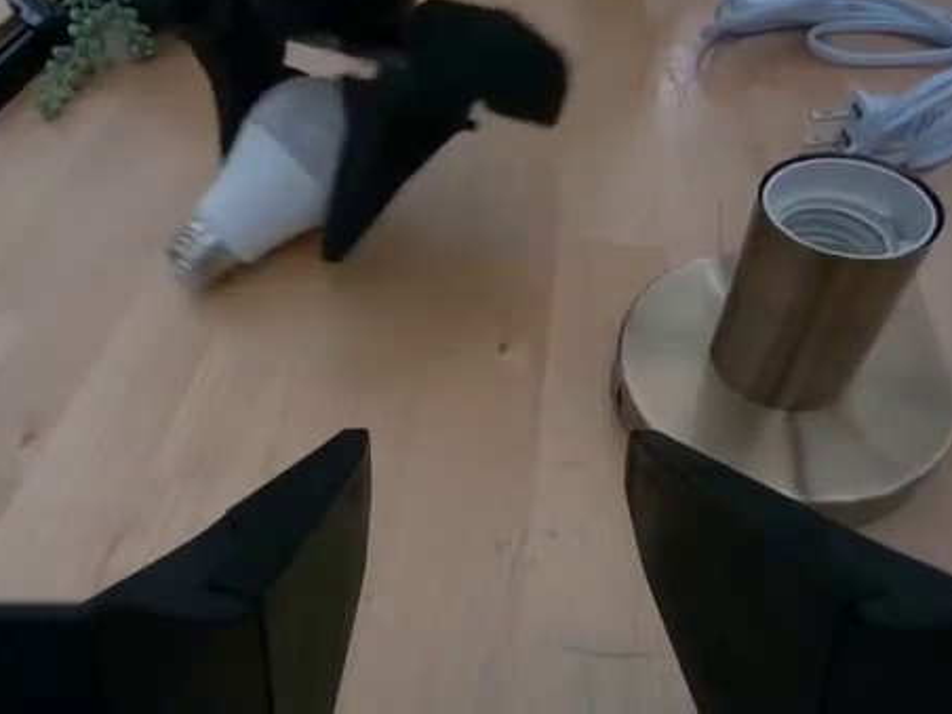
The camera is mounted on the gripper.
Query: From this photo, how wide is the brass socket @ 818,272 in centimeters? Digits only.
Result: 3.8
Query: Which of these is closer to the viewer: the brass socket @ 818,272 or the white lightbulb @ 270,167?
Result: brass socket
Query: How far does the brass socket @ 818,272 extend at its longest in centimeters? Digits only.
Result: 7.1
